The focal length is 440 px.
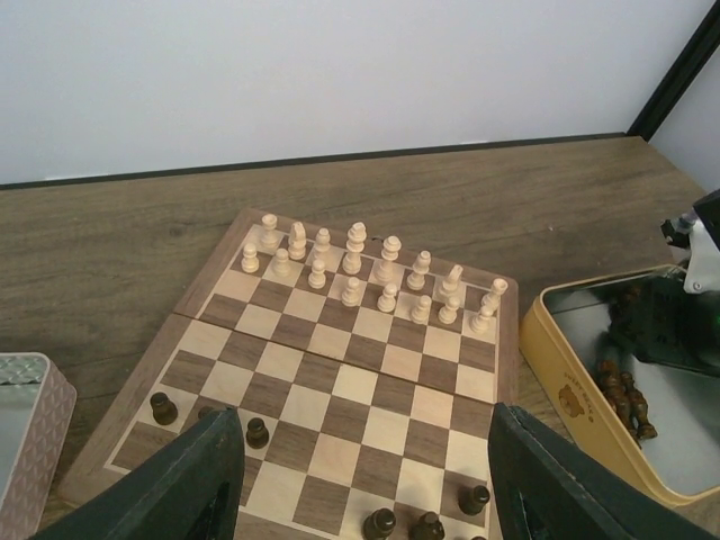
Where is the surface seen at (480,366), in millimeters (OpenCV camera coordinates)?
(97, 77, 367)

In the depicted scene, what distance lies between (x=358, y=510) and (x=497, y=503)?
22.3 cm

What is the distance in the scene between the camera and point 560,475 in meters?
0.063

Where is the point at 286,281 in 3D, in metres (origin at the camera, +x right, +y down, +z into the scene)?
(-0.070, 0.007, 0.397)

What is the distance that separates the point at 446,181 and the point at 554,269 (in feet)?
0.575

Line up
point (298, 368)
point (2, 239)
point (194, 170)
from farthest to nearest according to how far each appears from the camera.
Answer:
point (194, 170)
point (2, 239)
point (298, 368)

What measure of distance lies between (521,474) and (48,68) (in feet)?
1.725

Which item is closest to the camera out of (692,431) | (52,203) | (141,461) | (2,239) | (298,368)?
(141,461)

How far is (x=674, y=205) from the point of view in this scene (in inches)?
24.03

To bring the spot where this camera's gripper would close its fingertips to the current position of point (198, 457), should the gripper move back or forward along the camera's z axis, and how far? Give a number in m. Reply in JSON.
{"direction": "back", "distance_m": 0.024}

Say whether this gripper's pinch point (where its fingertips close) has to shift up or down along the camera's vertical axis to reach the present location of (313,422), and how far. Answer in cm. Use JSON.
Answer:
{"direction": "down", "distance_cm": 7.3}

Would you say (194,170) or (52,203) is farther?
(194,170)

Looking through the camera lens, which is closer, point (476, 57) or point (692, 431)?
point (692, 431)

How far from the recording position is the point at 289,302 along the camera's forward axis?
15.10 inches

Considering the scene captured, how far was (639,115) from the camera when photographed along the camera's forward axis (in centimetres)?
75.4

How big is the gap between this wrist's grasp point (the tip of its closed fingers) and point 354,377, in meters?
0.255

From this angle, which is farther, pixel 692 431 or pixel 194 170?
pixel 194 170

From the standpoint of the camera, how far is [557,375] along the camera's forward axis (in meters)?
0.372

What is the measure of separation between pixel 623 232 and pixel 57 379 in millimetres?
610

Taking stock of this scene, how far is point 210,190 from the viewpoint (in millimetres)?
500

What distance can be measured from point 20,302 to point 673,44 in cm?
89.5

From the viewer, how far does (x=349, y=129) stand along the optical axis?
583 millimetres

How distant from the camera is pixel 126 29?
0.413 metres

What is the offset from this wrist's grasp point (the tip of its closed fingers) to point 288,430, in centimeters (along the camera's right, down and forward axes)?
(-5.4, 7.6, 21.6)

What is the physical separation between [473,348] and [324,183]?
10.78 inches

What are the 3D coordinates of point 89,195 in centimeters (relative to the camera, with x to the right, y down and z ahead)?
(-29.6, -8.5, 46.9)

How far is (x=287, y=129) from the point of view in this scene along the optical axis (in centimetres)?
55.3
